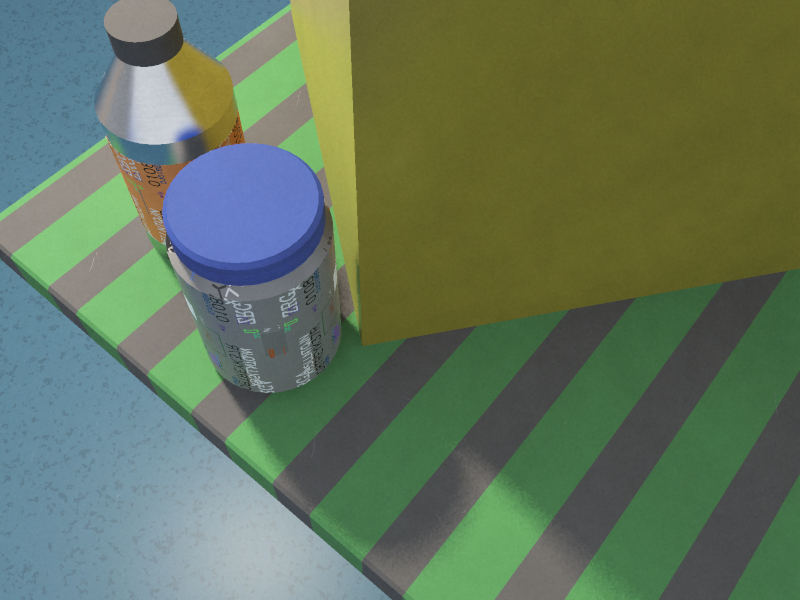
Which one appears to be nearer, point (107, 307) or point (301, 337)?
point (301, 337)

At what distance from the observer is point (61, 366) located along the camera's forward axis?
1.22 metres

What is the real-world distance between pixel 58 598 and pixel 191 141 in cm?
90.4

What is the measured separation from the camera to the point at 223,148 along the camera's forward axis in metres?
0.33

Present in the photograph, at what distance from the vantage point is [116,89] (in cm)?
34.6

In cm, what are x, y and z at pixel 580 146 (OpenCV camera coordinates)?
(7.0, -6.0, 30.8)

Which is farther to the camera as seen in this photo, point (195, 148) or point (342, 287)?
point (342, 287)

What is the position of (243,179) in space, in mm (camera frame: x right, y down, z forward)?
(-63, -49, 321)

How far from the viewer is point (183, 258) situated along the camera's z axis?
12.17 inches

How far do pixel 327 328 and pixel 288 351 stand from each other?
2.3 centimetres

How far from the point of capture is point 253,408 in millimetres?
391

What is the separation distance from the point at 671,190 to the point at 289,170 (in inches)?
6.53

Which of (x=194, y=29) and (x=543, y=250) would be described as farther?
(x=194, y=29)

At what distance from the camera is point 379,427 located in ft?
1.27

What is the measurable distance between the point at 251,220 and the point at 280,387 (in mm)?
105

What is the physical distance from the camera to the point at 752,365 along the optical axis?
0.41 m

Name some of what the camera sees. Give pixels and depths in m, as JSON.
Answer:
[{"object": "jar", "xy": [256, 264], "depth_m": 0.301}]

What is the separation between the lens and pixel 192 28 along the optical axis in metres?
1.62
